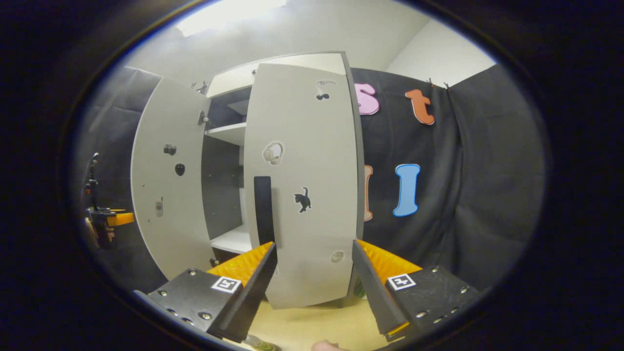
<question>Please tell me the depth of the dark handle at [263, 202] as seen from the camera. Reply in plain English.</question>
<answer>About 308 mm from the camera.</answer>
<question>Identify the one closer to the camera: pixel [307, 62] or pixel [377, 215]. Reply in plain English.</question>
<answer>Pixel [307, 62], it seems.</answer>
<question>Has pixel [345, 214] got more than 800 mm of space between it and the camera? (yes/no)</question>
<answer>no</answer>
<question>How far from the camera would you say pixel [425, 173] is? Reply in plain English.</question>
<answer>About 693 mm.</answer>
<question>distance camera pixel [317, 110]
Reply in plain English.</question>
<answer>Its depth is about 340 mm.</answer>
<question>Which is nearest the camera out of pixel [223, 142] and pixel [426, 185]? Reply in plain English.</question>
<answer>Pixel [223, 142] is closer to the camera.</answer>
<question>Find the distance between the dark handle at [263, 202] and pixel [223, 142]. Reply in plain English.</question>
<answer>The distance is about 399 mm.</answer>
